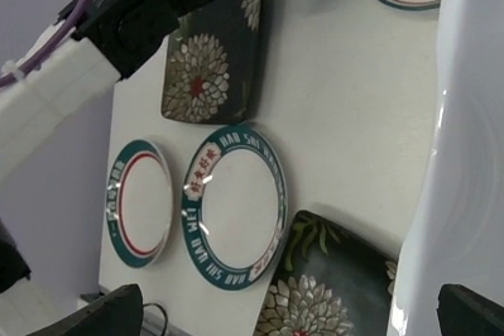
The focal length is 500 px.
How far are the pincers' tips from the plastic bin seen at (452, 226)?
[A] 37.0 centimeters
[B] 4.7 centimeters
[C] 9.4 centimeters
[D] 18.7 centimeters

[D] 18.7 centimeters

